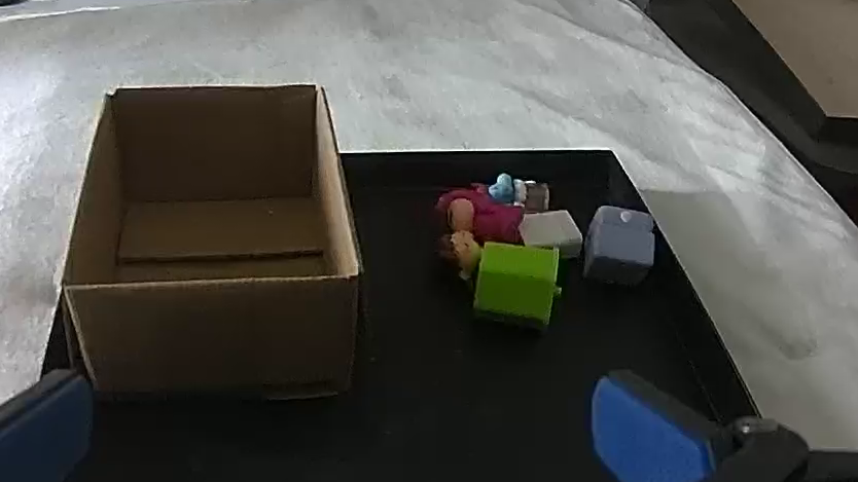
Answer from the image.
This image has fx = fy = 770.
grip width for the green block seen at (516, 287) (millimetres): 50
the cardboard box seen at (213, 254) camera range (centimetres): 52.1
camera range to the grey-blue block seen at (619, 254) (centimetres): 49.6
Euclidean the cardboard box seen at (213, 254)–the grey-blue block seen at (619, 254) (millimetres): 279
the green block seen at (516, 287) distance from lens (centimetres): 46.2
